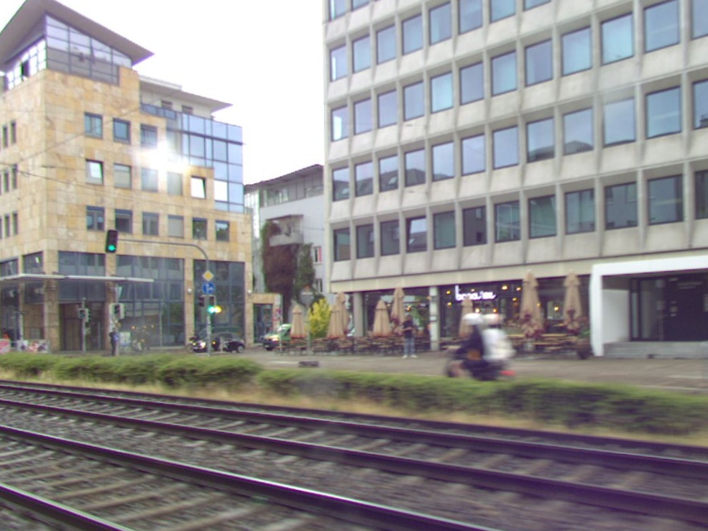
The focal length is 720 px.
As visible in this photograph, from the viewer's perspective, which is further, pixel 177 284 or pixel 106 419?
pixel 177 284

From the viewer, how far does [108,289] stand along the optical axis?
2174 inches

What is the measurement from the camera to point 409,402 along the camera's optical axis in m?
11.0

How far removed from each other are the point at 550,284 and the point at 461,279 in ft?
15.5

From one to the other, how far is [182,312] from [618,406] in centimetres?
5362

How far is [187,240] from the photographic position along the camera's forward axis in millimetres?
60026

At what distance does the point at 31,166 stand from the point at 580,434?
2123 inches

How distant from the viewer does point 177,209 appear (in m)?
59.7

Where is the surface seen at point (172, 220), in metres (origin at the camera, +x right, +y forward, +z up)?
(-14.10, 59.34, 3.32)

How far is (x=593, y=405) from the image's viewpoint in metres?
8.81

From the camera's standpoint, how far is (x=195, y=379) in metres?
15.3

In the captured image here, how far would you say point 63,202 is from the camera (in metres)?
53.8

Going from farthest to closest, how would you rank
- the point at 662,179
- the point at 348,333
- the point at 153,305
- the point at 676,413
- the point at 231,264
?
the point at 231,264
the point at 153,305
the point at 348,333
the point at 662,179
the point at 676,413

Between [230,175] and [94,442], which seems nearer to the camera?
[94,442]

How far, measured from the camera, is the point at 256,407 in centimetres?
1335

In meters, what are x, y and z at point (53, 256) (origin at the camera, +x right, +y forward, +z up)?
(-20.66, 52.92, 0.45)

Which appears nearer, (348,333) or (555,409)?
(555,409)

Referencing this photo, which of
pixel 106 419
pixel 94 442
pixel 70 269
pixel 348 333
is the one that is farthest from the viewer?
pixel 70 269

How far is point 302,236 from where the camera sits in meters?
74.8

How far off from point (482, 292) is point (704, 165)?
15.7m

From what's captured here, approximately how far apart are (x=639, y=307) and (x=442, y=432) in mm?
20639

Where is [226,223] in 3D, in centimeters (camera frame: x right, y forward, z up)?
(-1054, 6257, 338)

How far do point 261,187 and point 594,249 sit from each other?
2140 inches
